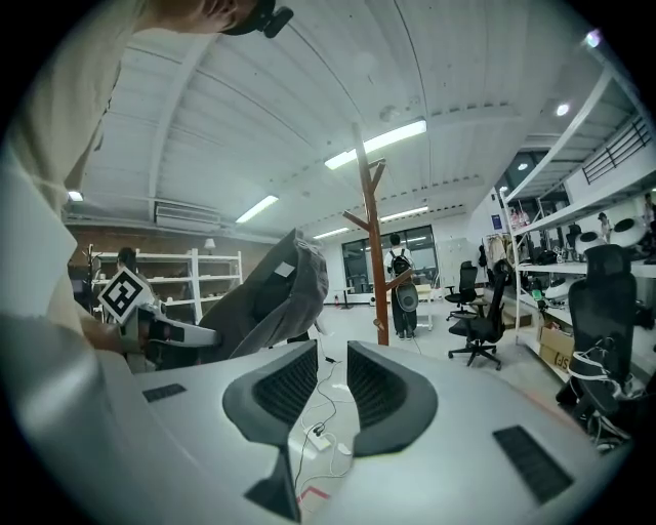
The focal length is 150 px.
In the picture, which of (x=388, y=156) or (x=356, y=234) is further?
(x=356, y=234)

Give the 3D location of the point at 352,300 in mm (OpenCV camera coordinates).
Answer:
(745, 1392, 5898)

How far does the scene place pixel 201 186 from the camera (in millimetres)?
1948

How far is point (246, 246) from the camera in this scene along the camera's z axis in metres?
3.99

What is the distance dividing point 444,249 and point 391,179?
2915 millimetres

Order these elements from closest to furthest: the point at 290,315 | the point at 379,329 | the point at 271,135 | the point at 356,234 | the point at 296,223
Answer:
the point at 290,315
the point at 379,329
the point at 271,135
the point at 296,223
the point at 356,234

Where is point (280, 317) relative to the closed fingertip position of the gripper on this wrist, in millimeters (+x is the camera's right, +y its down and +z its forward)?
(-54, 8, 63)

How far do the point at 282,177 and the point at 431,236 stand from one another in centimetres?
469.2

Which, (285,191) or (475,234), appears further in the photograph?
(475,234)

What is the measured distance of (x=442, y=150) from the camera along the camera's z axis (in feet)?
5.78

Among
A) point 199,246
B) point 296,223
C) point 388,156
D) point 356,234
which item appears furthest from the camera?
point 356,234

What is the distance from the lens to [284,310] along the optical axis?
0.561ft

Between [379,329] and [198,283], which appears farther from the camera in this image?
[198,283]

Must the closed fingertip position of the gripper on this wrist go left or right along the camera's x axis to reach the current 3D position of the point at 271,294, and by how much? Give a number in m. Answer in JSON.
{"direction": "left", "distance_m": 0.101}

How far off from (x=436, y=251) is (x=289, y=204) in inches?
178.76

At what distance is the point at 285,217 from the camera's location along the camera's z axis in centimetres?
390.1

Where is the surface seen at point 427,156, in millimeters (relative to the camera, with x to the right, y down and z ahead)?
(1534, -1767, 1947)

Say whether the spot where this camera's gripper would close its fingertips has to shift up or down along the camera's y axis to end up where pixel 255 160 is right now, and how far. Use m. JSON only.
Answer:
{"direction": "up", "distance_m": 1.539}

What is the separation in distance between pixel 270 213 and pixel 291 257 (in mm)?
3779

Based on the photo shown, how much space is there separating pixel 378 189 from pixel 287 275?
10.988 feet

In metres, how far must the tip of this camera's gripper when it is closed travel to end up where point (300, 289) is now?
0.09

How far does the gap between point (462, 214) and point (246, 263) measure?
21.897 feet

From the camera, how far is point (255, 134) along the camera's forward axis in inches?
54.32

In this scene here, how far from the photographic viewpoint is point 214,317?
0.20 m

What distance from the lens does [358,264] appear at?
5.43 metres

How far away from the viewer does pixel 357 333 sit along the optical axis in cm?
300.6

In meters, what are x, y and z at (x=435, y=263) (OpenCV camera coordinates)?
(3.395, -0.081, 4.577)
